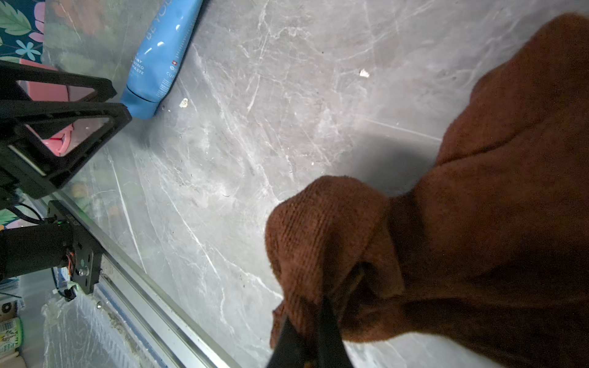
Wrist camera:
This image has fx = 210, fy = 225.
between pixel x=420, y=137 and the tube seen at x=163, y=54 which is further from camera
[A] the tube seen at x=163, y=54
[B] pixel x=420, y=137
A

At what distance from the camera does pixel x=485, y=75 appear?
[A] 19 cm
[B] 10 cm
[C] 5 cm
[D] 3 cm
B

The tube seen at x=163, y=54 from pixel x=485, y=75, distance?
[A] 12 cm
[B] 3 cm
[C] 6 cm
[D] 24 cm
D

